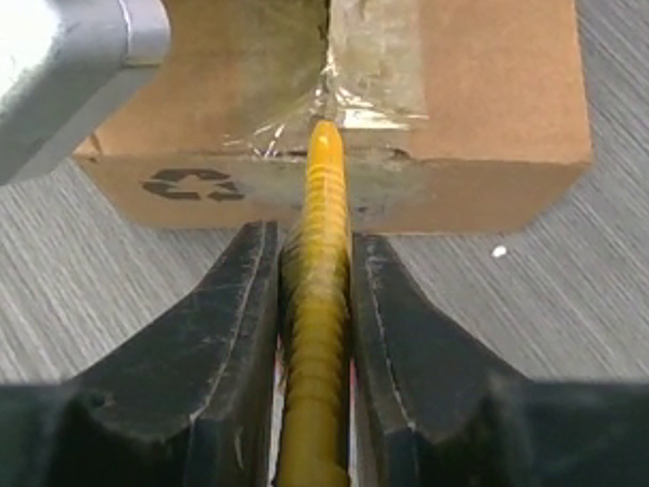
Relative to the camera, the spot at pixel 188,221 sits at a depth of 309 millimeters.
Relative to the camera, the spot at pixel 626,216 sits at a depth of 317 millimeters.
Relative to the camera, the spot at pixel 325,374 sits at a depth of 112 millimeters.
Relative to the camera, the spot at pixel 600,340 sits at a depth of 309 millimeters.
Relative to the camera, the spot at pixel 244,146 sits at a depth of 230 millimeters.
